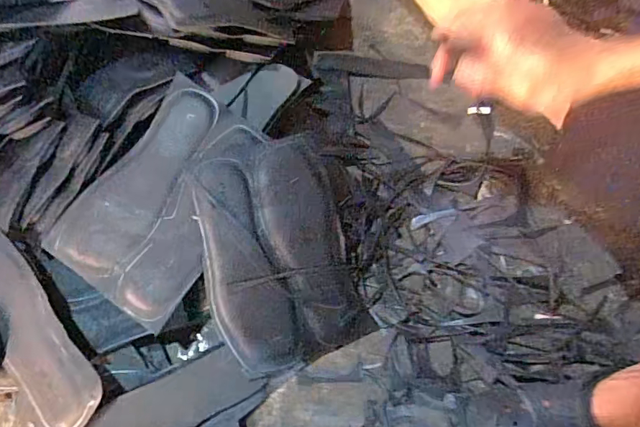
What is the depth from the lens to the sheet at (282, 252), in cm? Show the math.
Edge pixels: (233, 128), (305, 364)
Real span parallel to the image plane ≈ 32.5 cm
Span in pixels = √((305 - 233)² + (364 - 128)²) = 247 px
Focal length ≈ 450 px
Depth = focal length × real span / span in pixels = 450 × 32.5 / 247 = 59.2 cm
